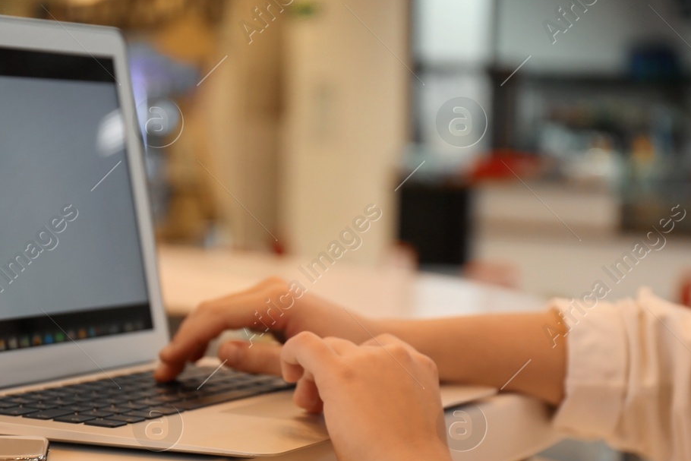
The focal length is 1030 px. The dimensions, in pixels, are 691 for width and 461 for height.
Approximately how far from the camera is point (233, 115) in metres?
8.40

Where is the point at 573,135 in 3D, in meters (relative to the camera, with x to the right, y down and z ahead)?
(2.07, -0.86, 9.54)

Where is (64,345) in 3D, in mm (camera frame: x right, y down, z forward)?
(-246, 101, 892)

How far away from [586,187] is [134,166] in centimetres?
552

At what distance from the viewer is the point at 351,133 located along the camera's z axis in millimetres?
7272

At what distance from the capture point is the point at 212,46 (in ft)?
29.0

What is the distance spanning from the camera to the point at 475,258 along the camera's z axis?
6487 millimetres

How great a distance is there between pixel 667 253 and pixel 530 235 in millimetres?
811

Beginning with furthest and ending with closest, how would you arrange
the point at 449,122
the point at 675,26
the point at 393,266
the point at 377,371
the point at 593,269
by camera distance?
the point at 675,26
the point at 449,122
the point at 593,269
the point at 393,266
the point at 377,371

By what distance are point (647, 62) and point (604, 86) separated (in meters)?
0.47

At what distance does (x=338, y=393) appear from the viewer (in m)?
0.71

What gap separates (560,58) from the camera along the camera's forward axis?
31.1 ft

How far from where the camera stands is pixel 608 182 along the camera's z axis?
6.22 metres

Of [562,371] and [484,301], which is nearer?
[562,371]

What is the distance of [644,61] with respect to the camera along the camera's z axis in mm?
9349

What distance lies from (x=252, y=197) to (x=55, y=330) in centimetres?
747

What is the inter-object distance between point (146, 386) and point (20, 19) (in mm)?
355

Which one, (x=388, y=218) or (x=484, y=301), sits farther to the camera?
(x=388, y=218)

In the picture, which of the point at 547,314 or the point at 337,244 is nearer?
the point at 547,314

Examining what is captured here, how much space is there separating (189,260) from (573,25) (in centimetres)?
767

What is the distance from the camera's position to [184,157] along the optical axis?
30.3ft

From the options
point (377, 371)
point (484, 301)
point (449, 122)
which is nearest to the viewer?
point (377, 371)

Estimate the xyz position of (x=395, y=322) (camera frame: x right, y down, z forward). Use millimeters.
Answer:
(48, 87, 978)
